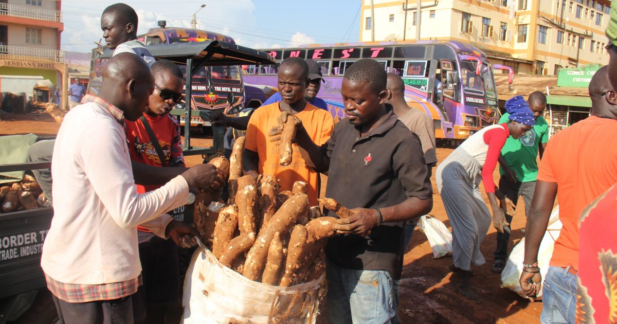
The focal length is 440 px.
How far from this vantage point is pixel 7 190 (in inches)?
117

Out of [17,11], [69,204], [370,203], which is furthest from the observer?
[17,11]

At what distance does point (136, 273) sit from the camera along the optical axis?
1893mm

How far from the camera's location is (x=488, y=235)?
6074 mm

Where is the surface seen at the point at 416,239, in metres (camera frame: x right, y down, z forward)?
(1.41, 1.01, 5.70)

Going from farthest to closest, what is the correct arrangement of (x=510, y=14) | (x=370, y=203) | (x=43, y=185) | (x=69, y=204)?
(x=510, y=14) > (x=43, y=185) > (x=370, y=203) > (x=69, y=204)

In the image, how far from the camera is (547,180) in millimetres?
2258

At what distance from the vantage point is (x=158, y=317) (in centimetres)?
274

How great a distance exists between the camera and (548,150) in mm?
2244

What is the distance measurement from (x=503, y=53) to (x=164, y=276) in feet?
130

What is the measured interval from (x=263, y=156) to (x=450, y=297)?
7.85ft

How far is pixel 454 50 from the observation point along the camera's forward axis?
14.5m

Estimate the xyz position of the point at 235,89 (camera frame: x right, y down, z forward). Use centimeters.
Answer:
(-224, -223, 1345)

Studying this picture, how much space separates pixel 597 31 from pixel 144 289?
182 feet

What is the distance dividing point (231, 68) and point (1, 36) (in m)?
28.0

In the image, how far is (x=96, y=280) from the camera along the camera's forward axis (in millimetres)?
1771

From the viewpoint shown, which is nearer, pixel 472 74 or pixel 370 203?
pixel 370 203

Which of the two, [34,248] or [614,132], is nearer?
[614,132]

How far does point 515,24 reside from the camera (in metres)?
38.6

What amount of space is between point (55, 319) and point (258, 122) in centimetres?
173

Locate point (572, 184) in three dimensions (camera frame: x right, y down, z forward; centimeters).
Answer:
(129, 11, 212)

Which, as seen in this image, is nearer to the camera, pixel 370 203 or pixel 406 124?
pixel 370 203

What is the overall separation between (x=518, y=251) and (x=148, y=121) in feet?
11.3
